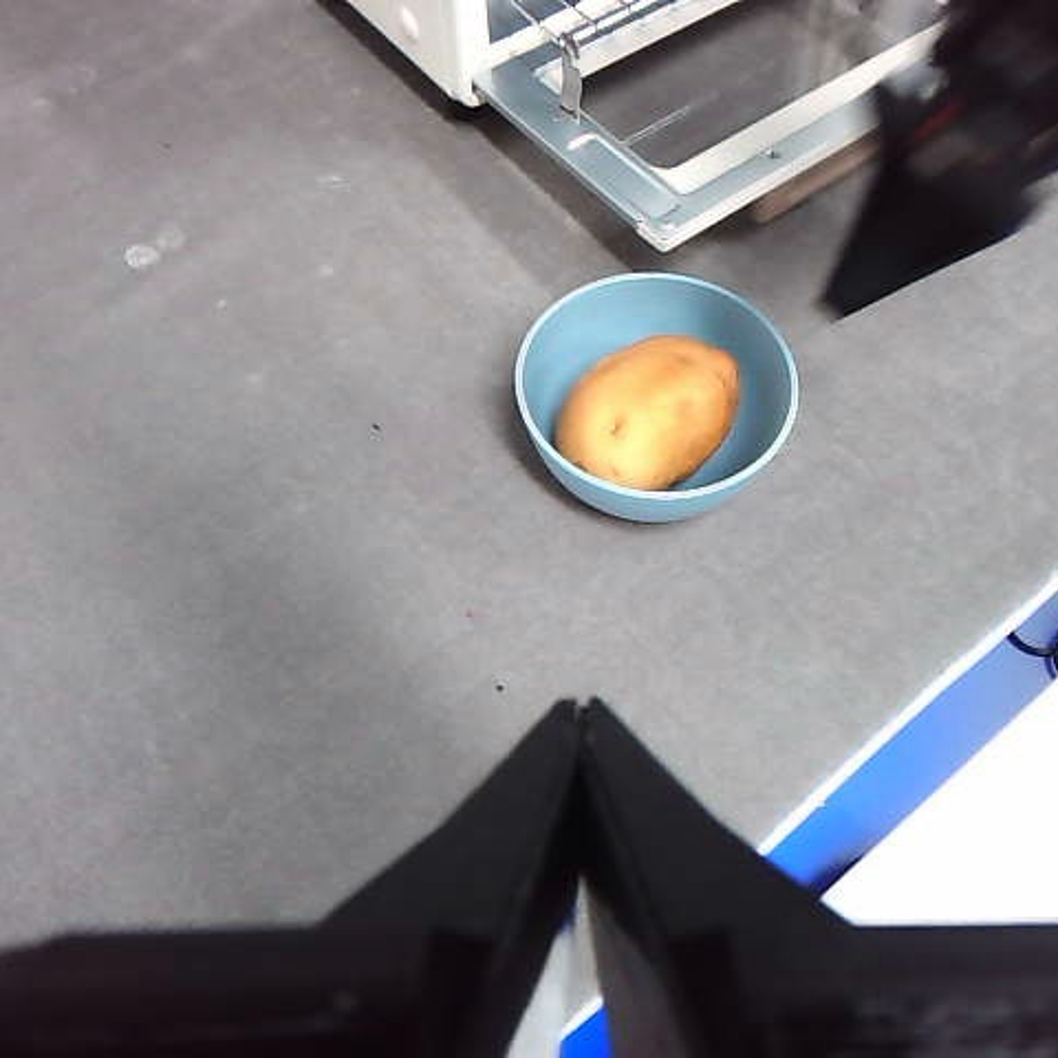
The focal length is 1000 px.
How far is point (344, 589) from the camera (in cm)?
43.7
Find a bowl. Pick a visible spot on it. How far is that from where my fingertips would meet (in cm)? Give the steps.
Where the fingertips would meet: pixel (585, 770), depth ~ 12.3 cm
Bowl: pixel (655, 503), depth ~ 41.3 cm
Forward = object depth - fingertip depth = 41.3 - 12.3 = 29.0 cm
Right of the fingertips ~ 3.1 cm
Down from the fingertips ~ -4.1 cm
Total distance = sqrt(forward**2 + right**2 + down**2) = sqrt(29.0**2 + 3.1**2 + (-4.1)**2) = 29.5 cm
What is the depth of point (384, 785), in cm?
39.5
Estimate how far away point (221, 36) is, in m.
0.625
